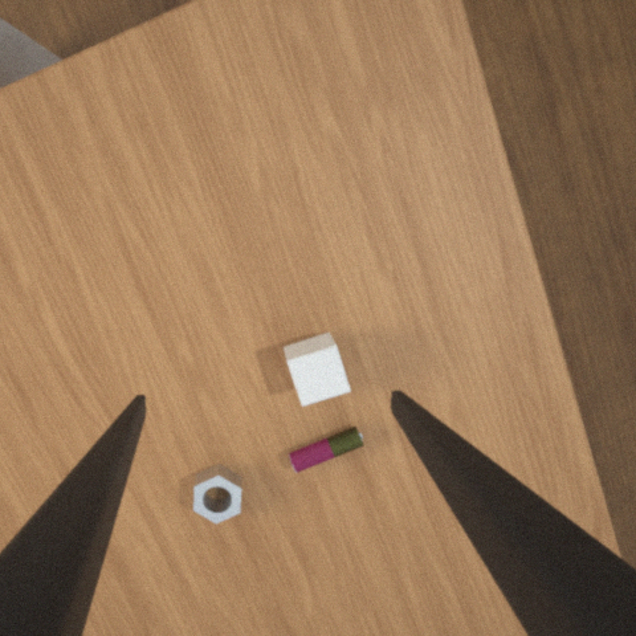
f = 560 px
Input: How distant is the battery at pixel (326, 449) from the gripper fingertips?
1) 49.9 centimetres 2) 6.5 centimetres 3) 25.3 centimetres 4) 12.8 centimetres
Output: 3
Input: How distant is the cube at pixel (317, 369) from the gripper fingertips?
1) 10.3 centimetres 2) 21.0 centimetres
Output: 2
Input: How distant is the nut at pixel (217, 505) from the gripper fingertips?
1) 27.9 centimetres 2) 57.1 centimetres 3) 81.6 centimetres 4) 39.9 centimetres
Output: 1
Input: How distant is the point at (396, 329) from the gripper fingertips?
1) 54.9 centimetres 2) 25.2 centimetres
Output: 2
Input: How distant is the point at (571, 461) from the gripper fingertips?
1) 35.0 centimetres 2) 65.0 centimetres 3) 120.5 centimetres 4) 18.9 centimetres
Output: 1
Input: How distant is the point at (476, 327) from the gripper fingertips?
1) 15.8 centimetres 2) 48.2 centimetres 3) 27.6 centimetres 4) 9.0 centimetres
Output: 3
